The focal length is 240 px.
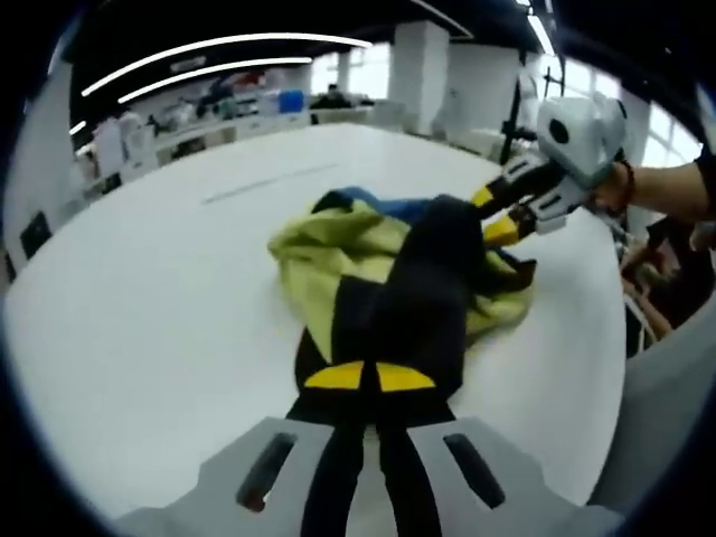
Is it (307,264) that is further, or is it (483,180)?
(483,180)

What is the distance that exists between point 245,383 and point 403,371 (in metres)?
0.100

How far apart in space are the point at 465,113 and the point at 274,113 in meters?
3.591

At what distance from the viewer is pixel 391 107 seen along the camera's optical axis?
7.150 ft

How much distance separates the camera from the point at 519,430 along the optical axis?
9.7 cm

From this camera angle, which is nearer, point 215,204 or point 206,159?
point 215,204

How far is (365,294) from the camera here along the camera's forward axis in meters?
0.121

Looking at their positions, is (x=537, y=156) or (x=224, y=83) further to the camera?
(x=224, y=83)

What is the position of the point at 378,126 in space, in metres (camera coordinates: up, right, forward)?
(1.453, 0.132, 2.248)

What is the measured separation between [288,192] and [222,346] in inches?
10.30

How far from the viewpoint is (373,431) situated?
10.5 centimetres

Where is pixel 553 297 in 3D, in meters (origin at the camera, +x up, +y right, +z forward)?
(-0.035, 0.193, 0.188)

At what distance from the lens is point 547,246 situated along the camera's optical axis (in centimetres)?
26.4

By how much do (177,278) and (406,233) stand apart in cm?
22.4

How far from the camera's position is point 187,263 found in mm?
204

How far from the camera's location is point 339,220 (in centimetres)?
14.2

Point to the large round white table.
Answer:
[134, 312]

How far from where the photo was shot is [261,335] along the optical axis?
0.151m
